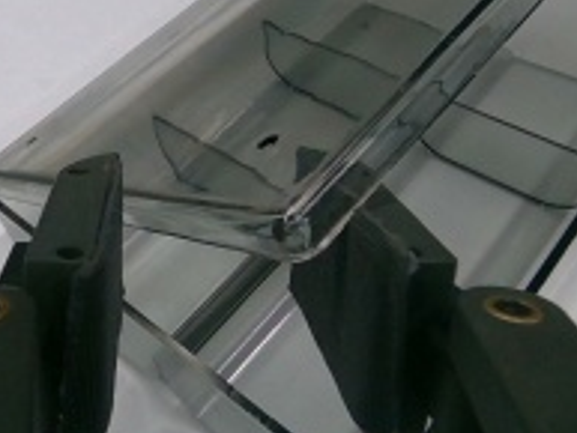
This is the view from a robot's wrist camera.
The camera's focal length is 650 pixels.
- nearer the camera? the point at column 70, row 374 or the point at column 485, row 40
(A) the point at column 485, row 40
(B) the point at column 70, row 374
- B
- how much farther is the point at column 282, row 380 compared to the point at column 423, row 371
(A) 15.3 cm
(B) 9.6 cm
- B
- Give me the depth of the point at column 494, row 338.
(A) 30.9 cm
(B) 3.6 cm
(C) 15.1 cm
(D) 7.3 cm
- D
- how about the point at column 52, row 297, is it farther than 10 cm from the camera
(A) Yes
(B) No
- B
